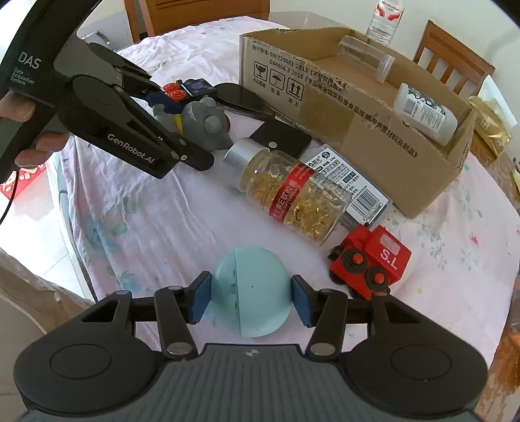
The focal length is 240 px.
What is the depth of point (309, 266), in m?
0.17
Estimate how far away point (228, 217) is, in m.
0.19
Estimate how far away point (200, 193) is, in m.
0.20
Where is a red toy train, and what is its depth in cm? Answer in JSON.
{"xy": [370, 262], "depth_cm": 15.2}
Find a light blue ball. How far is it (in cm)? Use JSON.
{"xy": [248, 293], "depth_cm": 12.3}
